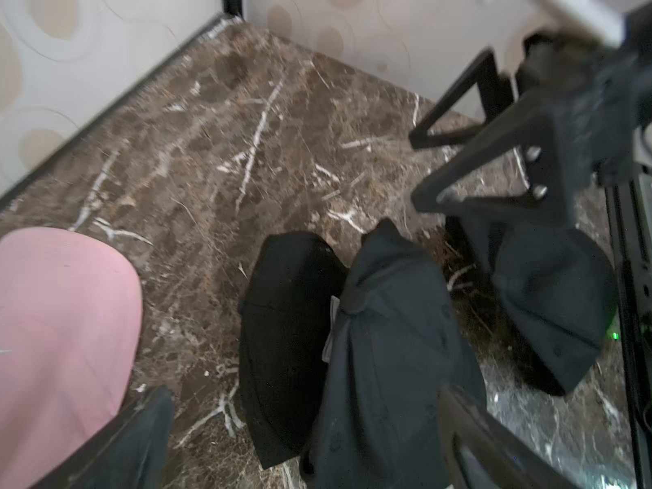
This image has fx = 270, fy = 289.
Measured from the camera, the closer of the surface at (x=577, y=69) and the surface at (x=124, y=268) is the surface at (x=577, y=69).
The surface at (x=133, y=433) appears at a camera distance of 7.0 centimeters.
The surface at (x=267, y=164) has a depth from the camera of 36.8 centimeters.
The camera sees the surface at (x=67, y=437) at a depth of 17.5 centimeters.
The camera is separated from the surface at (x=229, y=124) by 38.4 centimeters.
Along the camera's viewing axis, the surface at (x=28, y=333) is 18.9 centimeters out.
